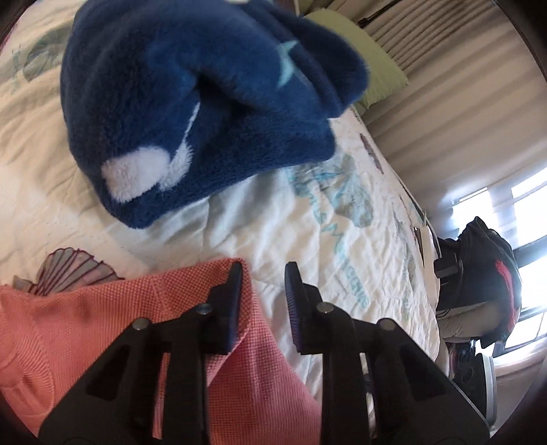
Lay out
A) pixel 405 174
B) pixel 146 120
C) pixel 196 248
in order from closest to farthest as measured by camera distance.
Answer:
pixel 146 120 → pixel 196 248 → pixel 405 174

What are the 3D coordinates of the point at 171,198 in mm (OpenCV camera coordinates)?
(-47, -9, 99)

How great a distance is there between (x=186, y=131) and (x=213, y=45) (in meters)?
0.037

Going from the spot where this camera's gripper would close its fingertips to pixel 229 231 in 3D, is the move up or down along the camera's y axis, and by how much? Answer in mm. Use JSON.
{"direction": "up", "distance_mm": 25}

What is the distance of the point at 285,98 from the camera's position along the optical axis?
0.302 feet

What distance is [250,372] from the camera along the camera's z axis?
0.086 meters

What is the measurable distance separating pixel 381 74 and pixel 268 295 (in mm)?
919

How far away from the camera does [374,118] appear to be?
0.948 meters

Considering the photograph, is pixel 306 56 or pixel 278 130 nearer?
pixel 306 56

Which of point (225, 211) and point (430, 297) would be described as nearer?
point (225, 211)

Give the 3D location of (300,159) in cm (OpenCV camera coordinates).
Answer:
(2.8, -4.3, 15.6)

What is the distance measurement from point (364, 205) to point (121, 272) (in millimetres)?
237

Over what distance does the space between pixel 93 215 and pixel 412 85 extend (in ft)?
3.982

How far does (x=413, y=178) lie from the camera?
0.953 m

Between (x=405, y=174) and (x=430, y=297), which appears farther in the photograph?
(x=405, y=174)

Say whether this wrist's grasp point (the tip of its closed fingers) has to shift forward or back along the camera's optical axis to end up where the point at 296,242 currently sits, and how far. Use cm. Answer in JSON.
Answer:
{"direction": "forward", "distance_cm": 2.2}

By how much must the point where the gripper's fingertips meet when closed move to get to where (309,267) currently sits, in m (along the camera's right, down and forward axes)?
(0.034, 0.004, 0.022)

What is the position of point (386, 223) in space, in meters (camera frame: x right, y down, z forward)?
(0.163, 0.009, 0.247)

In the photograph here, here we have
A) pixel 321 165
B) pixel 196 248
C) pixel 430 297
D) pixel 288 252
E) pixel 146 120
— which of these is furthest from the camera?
pixel 430 297

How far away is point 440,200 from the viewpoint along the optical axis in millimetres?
877

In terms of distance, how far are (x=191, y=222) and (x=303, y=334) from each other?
0.085 meters

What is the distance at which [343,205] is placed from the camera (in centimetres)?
19.5

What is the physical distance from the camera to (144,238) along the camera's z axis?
0.102 meters

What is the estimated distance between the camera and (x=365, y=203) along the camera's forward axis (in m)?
0.227

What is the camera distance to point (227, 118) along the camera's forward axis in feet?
0.340

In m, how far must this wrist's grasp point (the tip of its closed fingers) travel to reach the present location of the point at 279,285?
0.017

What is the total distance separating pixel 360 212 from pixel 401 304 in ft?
0.445
